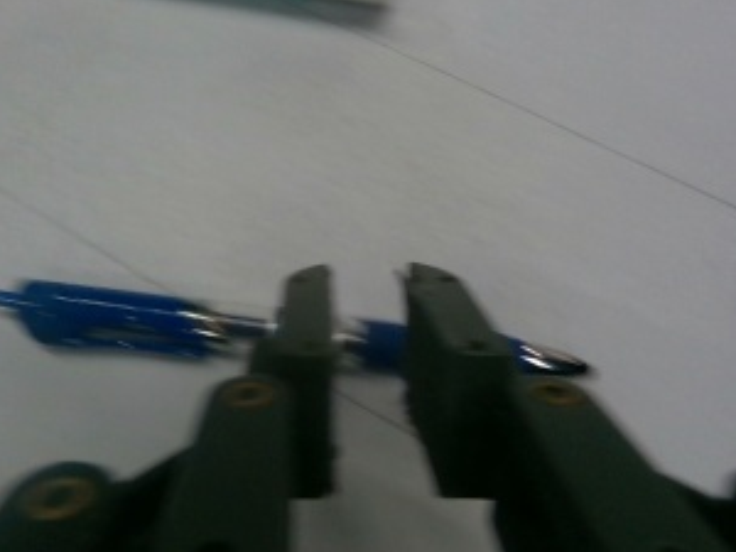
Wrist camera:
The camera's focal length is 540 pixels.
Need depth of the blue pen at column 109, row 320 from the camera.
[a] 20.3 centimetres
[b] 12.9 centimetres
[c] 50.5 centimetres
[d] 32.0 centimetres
[b] 12.9 centimetres
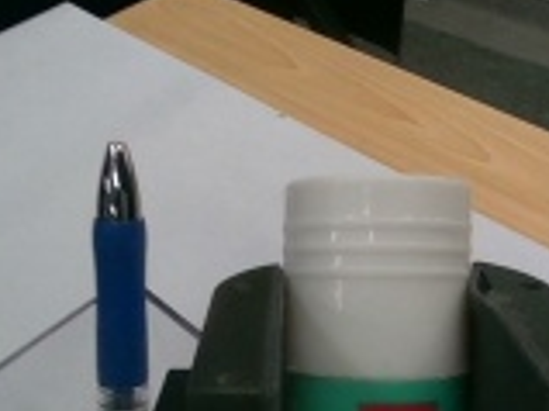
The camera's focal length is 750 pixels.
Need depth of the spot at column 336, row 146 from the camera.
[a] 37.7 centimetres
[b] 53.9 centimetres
[a] 37.7 centimetres
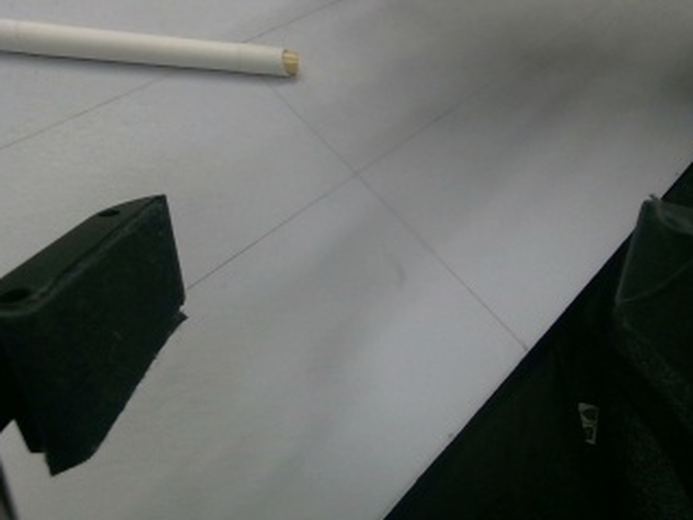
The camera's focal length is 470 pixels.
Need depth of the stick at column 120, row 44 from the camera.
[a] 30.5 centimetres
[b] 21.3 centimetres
[b] 21.3 centimetres
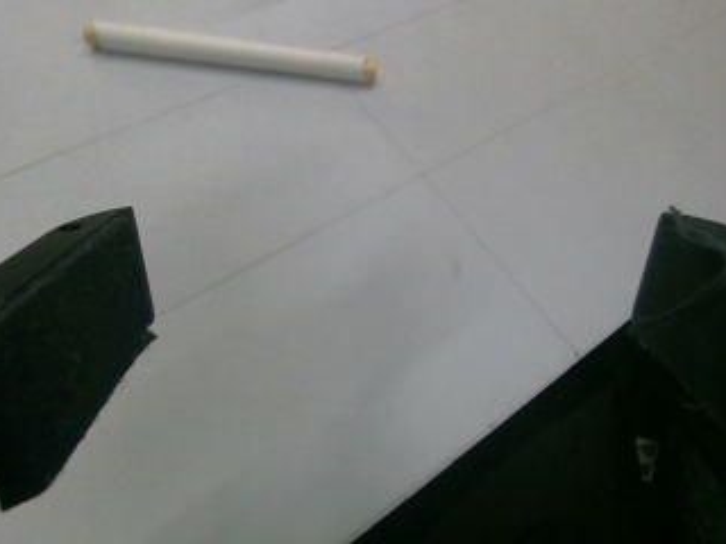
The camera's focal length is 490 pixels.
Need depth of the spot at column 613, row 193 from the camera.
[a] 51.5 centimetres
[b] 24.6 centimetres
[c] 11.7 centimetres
[b] 24.6 centimetres
